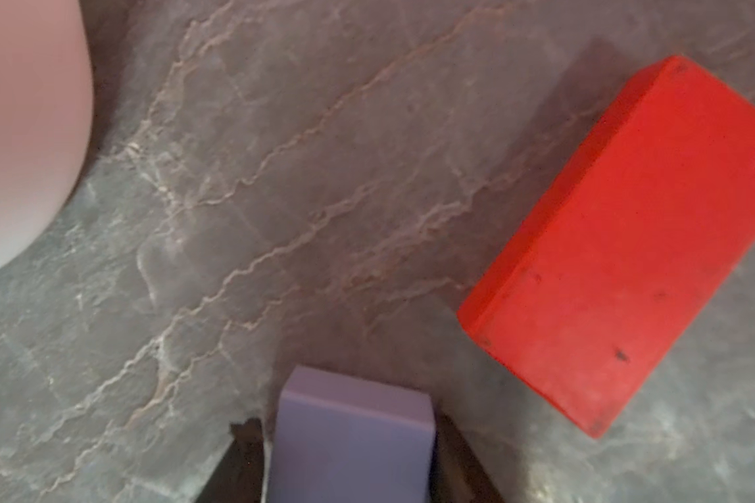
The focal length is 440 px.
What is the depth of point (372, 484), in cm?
8.4
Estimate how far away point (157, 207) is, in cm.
10.5
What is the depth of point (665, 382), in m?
0.09
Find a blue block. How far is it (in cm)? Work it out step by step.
Location: (355, 430)
Edge pixels: (272, 453), (427, 487)
Span in the image = sqrt((427 - 272)^2 + (487 - 453)^2) = 159 px
Physical span ≈ 3.0 cm
Depth = focal length * physical span / span in the image = 440 * 3.0 / 159 = 8.3 cm
